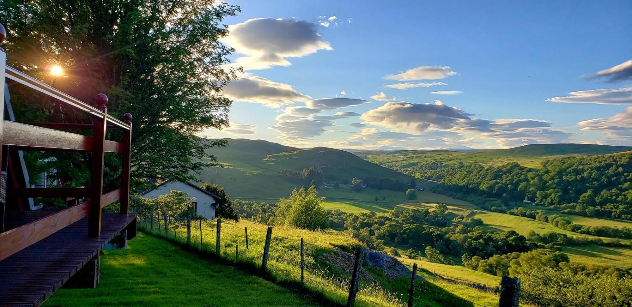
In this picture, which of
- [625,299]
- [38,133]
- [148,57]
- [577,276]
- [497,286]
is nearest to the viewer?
[38,133]

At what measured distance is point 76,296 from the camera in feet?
27.4

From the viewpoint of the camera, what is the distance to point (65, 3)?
472 inches

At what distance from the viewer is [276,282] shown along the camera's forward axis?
1152 centimetres

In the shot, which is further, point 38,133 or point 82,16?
point 82,16

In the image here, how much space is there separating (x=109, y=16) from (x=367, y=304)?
513 inches

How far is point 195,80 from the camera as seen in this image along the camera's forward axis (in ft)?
50.2

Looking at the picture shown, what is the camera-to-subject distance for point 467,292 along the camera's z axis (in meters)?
25.1

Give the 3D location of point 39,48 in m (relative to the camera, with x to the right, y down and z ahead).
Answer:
(-9.51, -3.61, 11.64)

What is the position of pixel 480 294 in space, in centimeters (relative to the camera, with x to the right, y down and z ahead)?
(1236, 1058, 2539)

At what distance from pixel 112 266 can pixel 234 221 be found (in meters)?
27.3

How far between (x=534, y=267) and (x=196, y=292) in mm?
58888

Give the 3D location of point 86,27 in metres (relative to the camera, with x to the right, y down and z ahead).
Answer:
(-7.77, -4.26, 11.44)

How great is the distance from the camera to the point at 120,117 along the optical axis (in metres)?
12.4

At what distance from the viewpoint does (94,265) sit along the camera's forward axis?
381cm

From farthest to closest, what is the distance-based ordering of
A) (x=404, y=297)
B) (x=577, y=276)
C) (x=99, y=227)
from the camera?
(x=577, y=276) → (x=404, y=297) → (x=99, y=227)

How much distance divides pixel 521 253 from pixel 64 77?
74.6 metres

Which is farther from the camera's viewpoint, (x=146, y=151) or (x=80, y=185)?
(x=146, y=151)

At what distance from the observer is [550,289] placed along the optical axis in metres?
42.4

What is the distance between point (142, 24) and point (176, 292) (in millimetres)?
9597

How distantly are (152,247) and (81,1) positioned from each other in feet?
34.3

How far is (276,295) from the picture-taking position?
33.7 ft

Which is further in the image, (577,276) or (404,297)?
(577,276)
